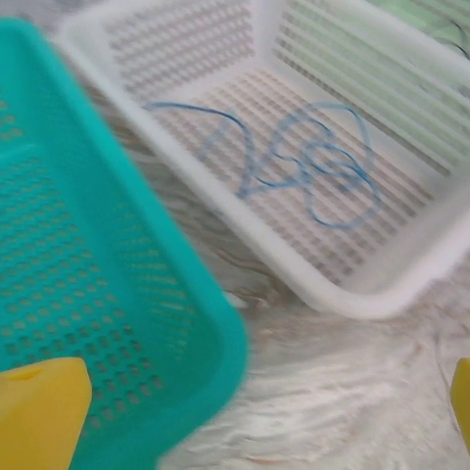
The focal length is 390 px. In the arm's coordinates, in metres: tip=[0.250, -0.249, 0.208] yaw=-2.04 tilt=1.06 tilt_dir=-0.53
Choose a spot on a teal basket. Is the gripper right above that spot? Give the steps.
Teal basket: pixel (77, 266)
Where the gripper would land: (238, 456)
Offset right in the image ~ -0.134 m
Offset up in the image ~ 0.129 m
Image right, in the arm's axes = (cos(yaw), sin(yaw)) = (cos(-2.04), sin(-2.04)) = (-0.452, -0.892)
Image up, in the arm's axes = (-sin(yaw), cos(yaw)) = (0.892, -0.452)
Move = offset right * image right + offset up * image up = -0.134 * (-0.452, -0.892) + 0.129 * (0.892, -0.452) = (0.176, 0.061) m
New position = tip + move = (0.250, -0.249) + (0.176, 0.061) = (0.426, -0.188) m
Length of the move = sqrt(0.176**2 + 0.061**2) = 0.186 m
Lined up (within 0.02 m)? 0.186 >= 0.02, so no
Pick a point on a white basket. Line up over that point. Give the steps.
White basket: pixel (460, 142)
Where the gripper would land: (238, 456)
Offset right in the image ~ 0.190 m
Offset up in the image ~ 0.248 m
Image right, in the arm's axes = (cos(yaw), sin(yaw)) = (cos(-2.04), sin(-2.04)) = (-0.452, -0.892)
Image up, in the arm's axes = (-sin(yaw), cos(yaw)) = (0.892, -0.452)
Move = offset right * image right + offset up * image up = 0.190 * (-0.452, -0.892) + 0.248 * (0.892, -0.452) = (0.135, -0.282) m
New position = tip + move = (0.250, -0.249) + (0.135, -0.282) = (0.385, -0.531) m
Length of the move = sqrt(0.135**2 + (-0.282)**2) = 0.313 m
Lined up before the move (within 0.02 m)? 0.313 >= 0.02, so no
